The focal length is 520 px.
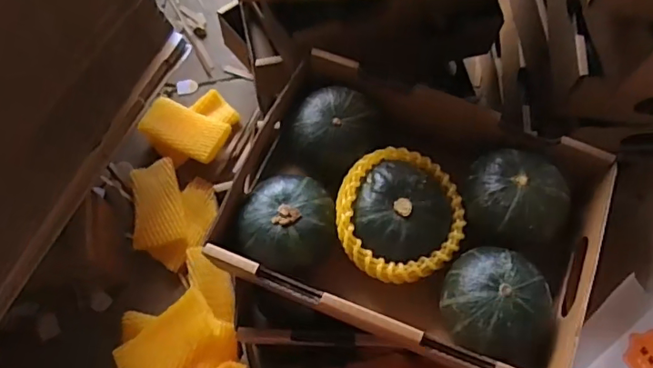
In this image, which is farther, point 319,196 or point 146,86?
point 146,86

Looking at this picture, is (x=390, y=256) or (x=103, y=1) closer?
(x=390, y=256)

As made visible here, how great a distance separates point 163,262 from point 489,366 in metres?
0.44

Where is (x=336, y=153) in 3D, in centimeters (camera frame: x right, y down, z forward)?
(1.0, -2.8, 47.8)

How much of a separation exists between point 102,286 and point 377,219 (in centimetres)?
40.6

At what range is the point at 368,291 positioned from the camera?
0.48 meters

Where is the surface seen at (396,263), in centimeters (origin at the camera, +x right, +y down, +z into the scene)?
(6.0, 6.7, 44.3)

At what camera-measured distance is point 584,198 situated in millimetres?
472

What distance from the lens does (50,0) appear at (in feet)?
1.50

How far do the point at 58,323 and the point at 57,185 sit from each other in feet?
0.67

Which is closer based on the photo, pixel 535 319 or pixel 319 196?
pixel 535 319

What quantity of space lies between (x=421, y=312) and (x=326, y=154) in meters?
0.17

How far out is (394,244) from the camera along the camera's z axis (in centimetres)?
43.9

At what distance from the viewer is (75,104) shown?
535mm

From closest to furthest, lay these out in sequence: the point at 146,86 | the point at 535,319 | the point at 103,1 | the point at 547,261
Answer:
the point at 535,319 → the point at 547,261 → the point at 103,1 → the point at 146,86

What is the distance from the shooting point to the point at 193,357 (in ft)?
1.80

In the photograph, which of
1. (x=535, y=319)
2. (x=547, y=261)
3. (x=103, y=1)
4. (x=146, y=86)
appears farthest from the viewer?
(x=146, y=86)

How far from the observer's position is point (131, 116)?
615mm

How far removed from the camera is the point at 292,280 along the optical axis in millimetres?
430

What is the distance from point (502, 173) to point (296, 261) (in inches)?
7.66

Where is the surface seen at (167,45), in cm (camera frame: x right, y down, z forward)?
(-19.4, -16.9, 64.4)

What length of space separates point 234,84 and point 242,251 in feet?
1.39

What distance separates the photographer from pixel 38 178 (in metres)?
0.53
